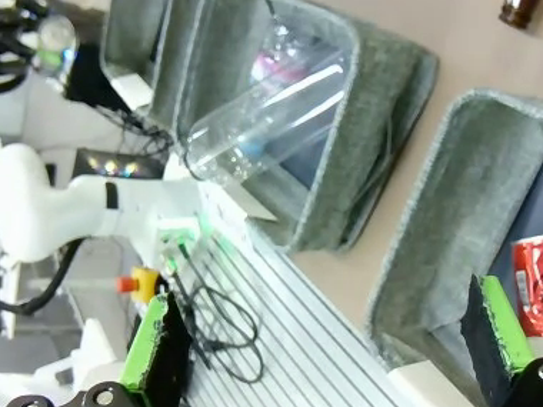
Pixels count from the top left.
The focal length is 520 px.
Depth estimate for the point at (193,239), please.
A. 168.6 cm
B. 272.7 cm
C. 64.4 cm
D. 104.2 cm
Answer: D
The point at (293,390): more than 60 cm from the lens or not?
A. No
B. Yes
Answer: B
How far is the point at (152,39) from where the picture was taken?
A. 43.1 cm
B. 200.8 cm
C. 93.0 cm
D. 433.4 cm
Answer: C
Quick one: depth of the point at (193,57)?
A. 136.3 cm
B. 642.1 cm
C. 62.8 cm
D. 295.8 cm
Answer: C
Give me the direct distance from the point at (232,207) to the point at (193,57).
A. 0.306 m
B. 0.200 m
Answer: B
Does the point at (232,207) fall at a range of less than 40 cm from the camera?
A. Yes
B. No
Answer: B
